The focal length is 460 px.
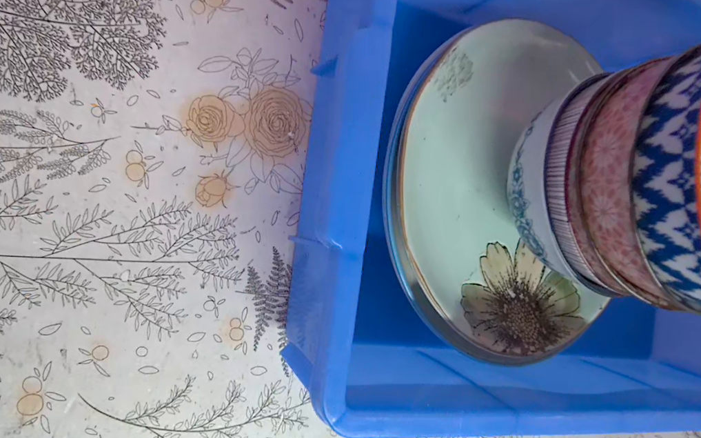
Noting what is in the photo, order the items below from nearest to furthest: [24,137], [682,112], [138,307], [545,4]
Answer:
[682,112], [24,137], [138,307], [545,4]

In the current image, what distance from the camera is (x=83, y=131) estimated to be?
0.24 meters

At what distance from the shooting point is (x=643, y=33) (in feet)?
1.09

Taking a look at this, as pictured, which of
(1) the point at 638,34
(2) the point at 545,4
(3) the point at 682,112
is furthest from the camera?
(1) the point at 638,34

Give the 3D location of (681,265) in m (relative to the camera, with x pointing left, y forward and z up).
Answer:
(-0.131, 0.211, -0.017)

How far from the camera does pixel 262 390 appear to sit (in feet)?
0.96

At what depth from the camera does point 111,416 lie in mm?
251

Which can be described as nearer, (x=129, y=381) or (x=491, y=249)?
(x=129, y=381)

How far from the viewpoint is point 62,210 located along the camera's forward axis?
0.23 metres

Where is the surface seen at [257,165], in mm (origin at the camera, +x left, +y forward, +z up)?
(60, 282, 30)

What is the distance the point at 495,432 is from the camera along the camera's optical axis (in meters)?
0.24

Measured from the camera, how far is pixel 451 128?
302 mm

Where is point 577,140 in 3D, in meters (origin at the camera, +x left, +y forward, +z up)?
(-0.109, 0.246, 0.036)

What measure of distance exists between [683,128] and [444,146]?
12.2 centimetres

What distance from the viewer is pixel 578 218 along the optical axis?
24.5 centimetres

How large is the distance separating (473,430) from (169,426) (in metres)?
0.17

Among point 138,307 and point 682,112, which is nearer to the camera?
point 682,112

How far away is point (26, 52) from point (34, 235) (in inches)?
3.61

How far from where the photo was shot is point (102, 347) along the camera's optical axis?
24.7 centimetres

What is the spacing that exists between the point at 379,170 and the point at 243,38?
11.9 cm

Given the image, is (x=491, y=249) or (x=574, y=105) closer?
(x=574, y=105)
